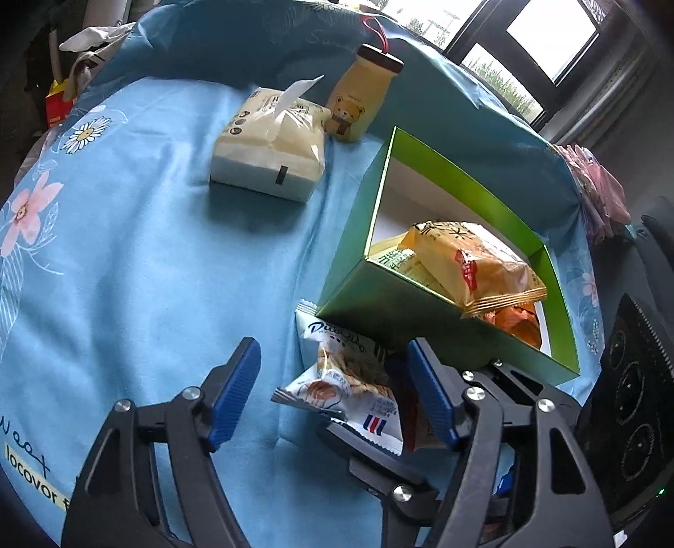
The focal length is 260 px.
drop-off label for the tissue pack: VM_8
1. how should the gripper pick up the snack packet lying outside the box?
gently, without crushing it
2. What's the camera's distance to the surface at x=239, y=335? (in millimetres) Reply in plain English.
About 138 mm from the camera.
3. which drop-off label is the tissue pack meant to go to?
VM_8
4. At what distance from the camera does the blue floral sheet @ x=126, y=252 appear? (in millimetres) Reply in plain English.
I'd estimate 120 mm.
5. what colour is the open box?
green
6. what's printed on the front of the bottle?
a cartoon bear
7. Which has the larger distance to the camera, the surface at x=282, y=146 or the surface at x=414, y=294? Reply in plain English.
My answer is the surface at x=282, y=146.
